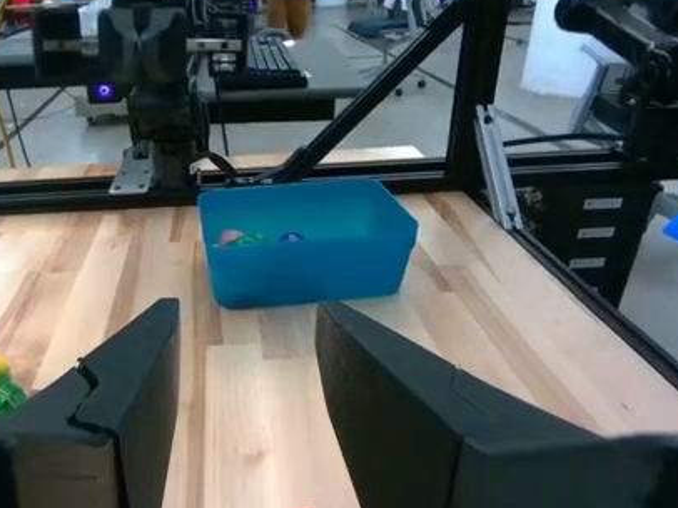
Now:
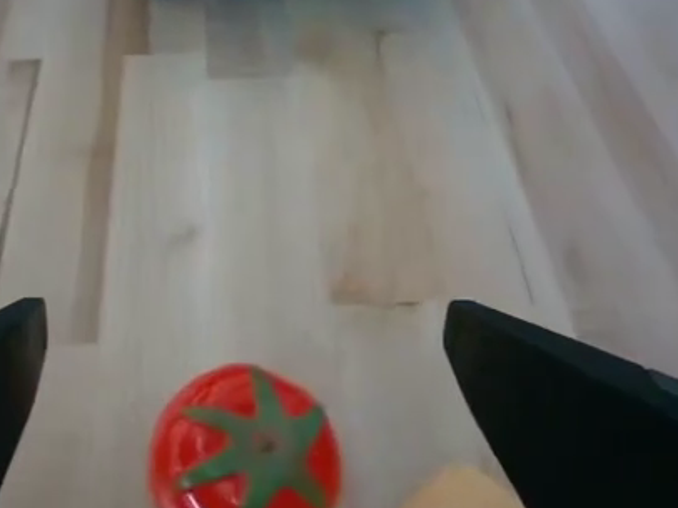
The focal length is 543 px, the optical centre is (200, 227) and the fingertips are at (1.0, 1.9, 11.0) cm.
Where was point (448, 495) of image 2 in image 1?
out of view
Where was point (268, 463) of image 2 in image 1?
out of view
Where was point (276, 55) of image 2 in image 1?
[306, 344]
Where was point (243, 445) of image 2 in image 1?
out of view
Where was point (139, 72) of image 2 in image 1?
[217, 356]
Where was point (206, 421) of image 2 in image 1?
out of view
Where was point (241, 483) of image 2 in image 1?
out of view
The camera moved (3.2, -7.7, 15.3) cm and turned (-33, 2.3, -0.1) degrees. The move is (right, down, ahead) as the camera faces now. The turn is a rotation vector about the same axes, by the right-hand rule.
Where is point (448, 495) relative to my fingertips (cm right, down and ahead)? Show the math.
In image 1: out of view, so can't triangulate
Depth ≈ 18.4 cm
Right of the camera ≈ 8.5 cm
Down from the camera ≈ 9.2 cm
Offset = (right, down, depth) − fingertips = (8.5, 9.2, 18.4) − (1.0, 1.9, 11.0) = (7.5, 7.3, 7.4) cm
Is that point where the fingertips would close? no
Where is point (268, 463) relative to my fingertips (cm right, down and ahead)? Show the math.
In image 1: out of view, so can't triangulate
Depth ≈ 14.8 cm
Right of the camera = (x − centre x) × depth / focal length = (268 − 200) × 14.8 / 543 = 1.9 cm
Down from the camera = (y − centre y) × depth / focal length = (463 − 227) × 14.8 / 543 = 6.4 cm
Offset = (right, down, depth) − fingertips = (1.9, 6.4, 14.8) − (1.0, 1.9, 11.0) = (0.9, 4.5, 3.8) cm
Is that point where the fingertips would close? no
